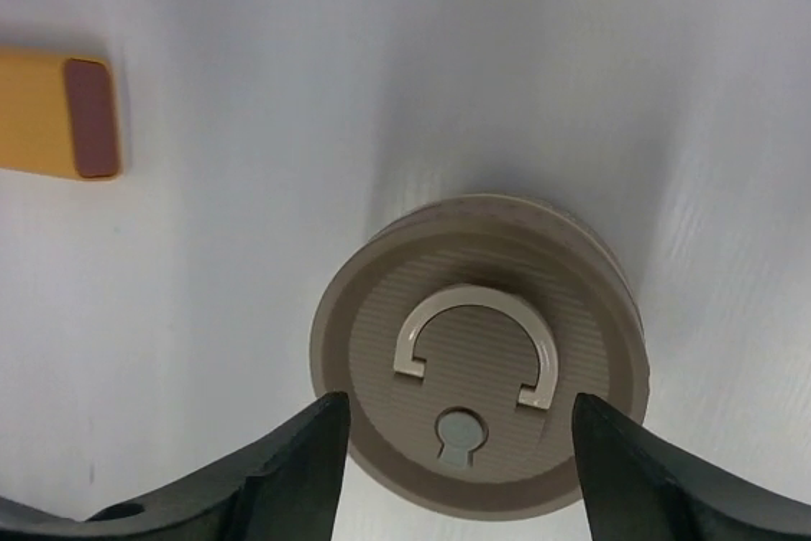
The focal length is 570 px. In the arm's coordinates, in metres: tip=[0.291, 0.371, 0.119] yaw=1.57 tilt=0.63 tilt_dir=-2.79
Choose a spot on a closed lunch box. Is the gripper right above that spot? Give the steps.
Closed lunch box: pixel (475, 271)
Where the gripper would land: (484, 367)
Gap right in the picture ≈ -0.004 m
Gap up in the picture ≈ 0.030 m
Picture right, in the arm's axes = (cos(yaw), sin(yaw)) = (cos(1.57), sin(1.57)) = (0.001, 1.000)
Picture up, in the arm's axes = (-sin(yaw), cos(yaw)) = (-1.000, 0.001)
Move = gap right × picture right + gap up × picture up = -0.004 × (0.001, 1.000) + 0.030 × (-1.000, 0.001) = (-0.030, -0.004) m
New position = tip + move = (0.291, 0.371) + (-0.030, -0.004) = (0.261, 0.367) m
Distance to move = √((-0.030)² + (-0.004)²) = 0.030 m
Lined up (within 0.02 m)? 0.030 ≥ 0.02, so no
